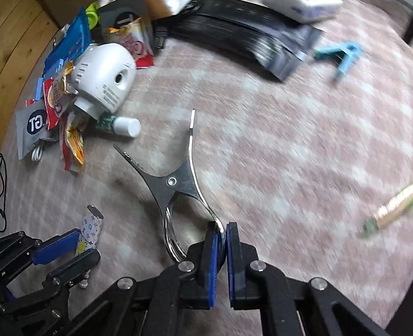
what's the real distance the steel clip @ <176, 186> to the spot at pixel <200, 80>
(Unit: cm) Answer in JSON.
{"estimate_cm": 10.3}

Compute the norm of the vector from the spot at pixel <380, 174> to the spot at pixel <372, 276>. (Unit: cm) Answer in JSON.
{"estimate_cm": 8.4}

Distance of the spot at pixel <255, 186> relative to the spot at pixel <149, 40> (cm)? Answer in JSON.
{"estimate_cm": 17.8}

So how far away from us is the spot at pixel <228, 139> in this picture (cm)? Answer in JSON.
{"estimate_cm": 15.1}

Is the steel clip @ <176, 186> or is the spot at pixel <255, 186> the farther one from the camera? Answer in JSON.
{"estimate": "spot at pixel <255, 186>"}

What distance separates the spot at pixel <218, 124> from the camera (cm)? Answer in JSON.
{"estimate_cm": 15.5}

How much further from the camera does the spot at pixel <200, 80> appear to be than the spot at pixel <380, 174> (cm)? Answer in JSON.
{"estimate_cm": 5.5}

